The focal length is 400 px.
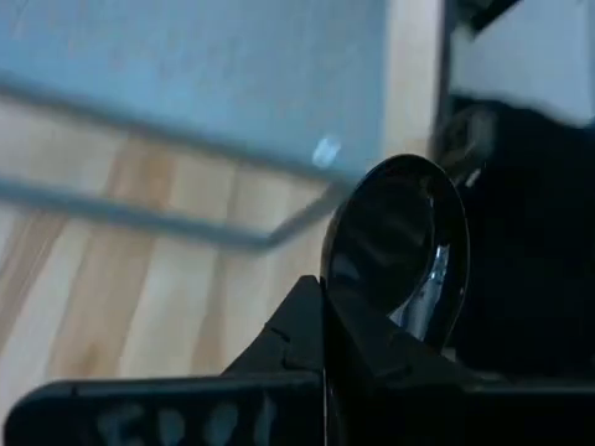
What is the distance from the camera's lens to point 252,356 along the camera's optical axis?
0.065m

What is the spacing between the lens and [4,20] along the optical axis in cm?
13.6

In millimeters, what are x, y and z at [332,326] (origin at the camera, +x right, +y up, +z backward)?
(8, -22, -86)

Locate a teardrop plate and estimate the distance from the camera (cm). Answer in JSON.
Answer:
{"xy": [397, 258], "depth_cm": 12.8}

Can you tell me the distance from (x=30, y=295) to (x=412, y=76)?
15.62 inches

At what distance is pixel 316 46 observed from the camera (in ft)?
0.621

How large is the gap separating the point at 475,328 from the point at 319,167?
59.8 cm

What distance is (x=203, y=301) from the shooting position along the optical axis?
289mm

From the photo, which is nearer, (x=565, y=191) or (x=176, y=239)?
(x=176, y=239)

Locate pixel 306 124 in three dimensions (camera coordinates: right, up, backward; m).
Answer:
(0.004, 0.043, -0.176)

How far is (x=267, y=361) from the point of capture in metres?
0.063

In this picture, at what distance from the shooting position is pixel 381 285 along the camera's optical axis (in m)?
0.126

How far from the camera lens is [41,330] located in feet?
0.801

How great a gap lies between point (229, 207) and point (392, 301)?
20.8 cm

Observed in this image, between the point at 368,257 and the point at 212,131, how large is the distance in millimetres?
79

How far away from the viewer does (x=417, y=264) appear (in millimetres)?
131

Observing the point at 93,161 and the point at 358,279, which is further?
the point at 93,161

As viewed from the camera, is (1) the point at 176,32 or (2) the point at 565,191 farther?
(2) the point at 565,191
